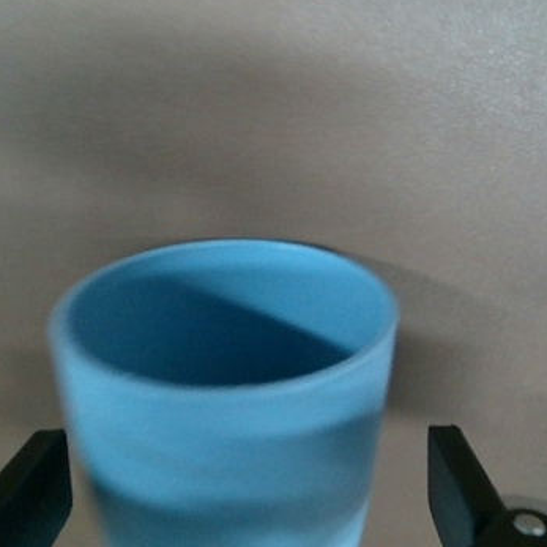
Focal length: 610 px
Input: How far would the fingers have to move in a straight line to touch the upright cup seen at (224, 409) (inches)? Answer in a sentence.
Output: The separation between the fingertips and the upright cup seen at (224, 409) measures 2.1 in.
